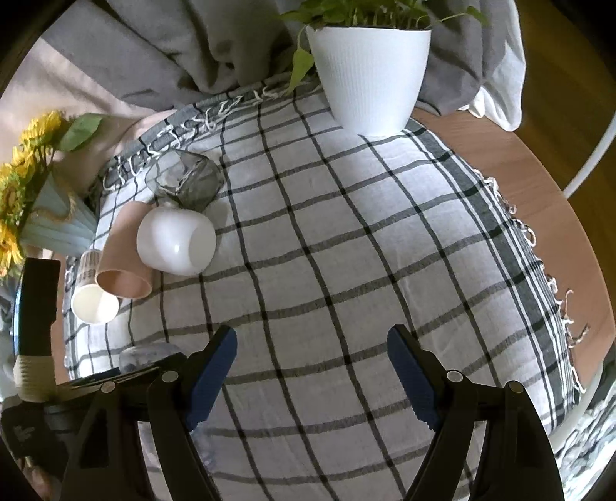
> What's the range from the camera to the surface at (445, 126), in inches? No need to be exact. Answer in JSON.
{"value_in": 11}
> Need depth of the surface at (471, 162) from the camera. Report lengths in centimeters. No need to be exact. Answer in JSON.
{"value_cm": 24}
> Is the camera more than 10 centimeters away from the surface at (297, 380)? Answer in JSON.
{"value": true}
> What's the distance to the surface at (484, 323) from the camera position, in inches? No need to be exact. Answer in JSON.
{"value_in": 7}
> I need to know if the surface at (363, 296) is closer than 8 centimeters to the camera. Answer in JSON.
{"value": false}
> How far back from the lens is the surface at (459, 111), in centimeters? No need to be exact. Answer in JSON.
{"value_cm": 28}
